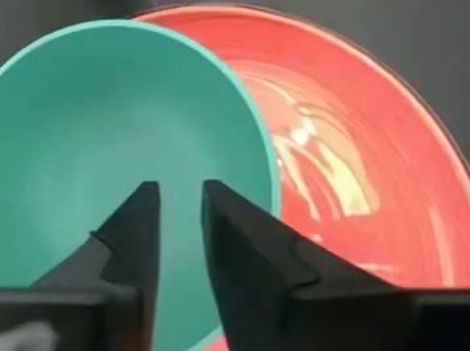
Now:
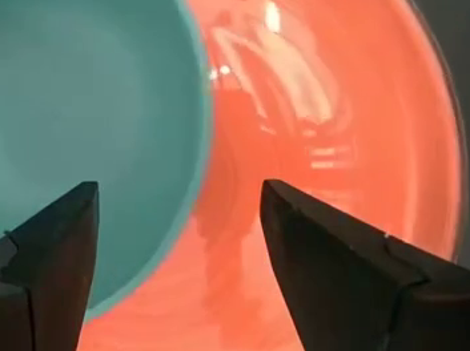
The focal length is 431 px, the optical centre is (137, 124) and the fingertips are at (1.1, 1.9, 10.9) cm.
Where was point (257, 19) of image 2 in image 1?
[311, 131]
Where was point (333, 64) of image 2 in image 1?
[374, 172]
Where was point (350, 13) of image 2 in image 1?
[393, 135]
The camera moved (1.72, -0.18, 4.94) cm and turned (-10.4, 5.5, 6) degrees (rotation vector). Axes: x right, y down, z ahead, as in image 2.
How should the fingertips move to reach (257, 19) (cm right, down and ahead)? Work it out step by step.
Match in image 1: (311, 131)
Lens distortion: small, but the shift is too small to rely on once the turn is undone
Depth by eye: about 19.4 cm
Right of the camera = (x - centre x) * depth / focal length = (257 - 137) * 19.4 / 431 = 5.4 cm
Down from the camera = (y - centre y) * depth / focal length = (19 - 124) * 19.4 / 431 = -4.7 cm
From the fingertips = (right, down, depth) - fingertips = (5.4, -4.7, 19.4) - (1.1, 1.9, 10.9) = (4.3, -6.6, 8.5) cm
Would the fingertips close on that exact spot? no
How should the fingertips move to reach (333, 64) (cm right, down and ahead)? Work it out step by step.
Match in image 1: (374, 172)
Lens distortion: small, but the shift is too small to rely on once the turn is undone
Depth by eye: about 18.4 cm
Right of the camera = (x - centre x) * depth / focal length = (333 - 137) * 18.4 / 431 = 8.4 cm
Down from the camera = (y - centre y) * depth / focal length = (64 - 124) * 18.4 / 431 = -2.6 cm
From the fingertips = (right, down, depth) - fingertips = (8.4, -2.6, 18.4) - (1.1, 1.9, 10.9) = (7.3, -4.5, 7.5) cm
Would the fingertips close on that exact spot? no
